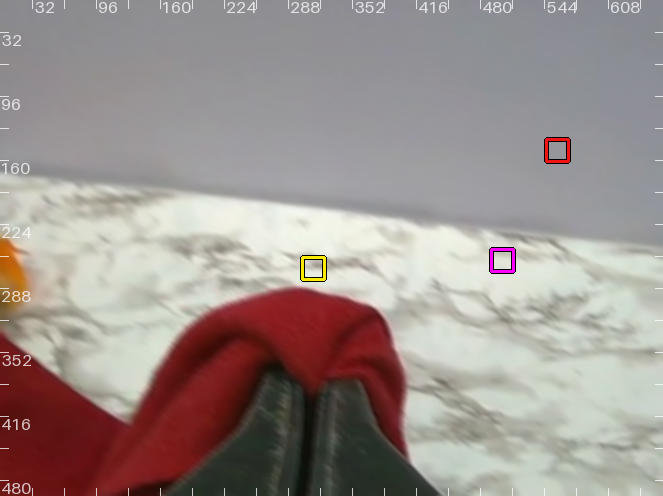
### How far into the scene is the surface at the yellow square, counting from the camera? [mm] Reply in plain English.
It's 805 millimetres away.

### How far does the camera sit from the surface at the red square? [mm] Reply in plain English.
Close to 725 millimetres.

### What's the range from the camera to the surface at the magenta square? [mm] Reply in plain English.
It's 780 millimetres away.

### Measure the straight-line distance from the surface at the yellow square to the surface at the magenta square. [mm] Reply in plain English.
approx 193 millimetres

